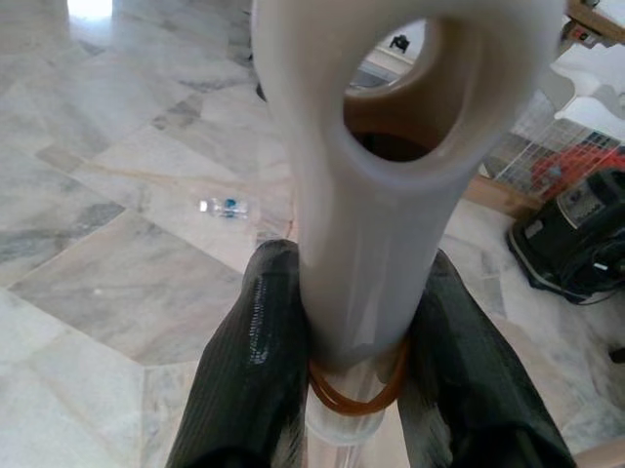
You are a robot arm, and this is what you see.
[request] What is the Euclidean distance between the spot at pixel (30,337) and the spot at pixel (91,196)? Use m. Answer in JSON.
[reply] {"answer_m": 0.360}
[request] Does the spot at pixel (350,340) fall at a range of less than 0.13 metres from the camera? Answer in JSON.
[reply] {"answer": true}
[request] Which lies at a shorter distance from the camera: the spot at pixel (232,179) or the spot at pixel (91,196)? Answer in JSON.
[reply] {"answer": "spot at pixel (91,196)"}
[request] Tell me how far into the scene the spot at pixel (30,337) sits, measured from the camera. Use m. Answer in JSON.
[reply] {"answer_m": 0.728}
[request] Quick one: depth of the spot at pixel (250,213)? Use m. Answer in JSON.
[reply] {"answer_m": 1.116}
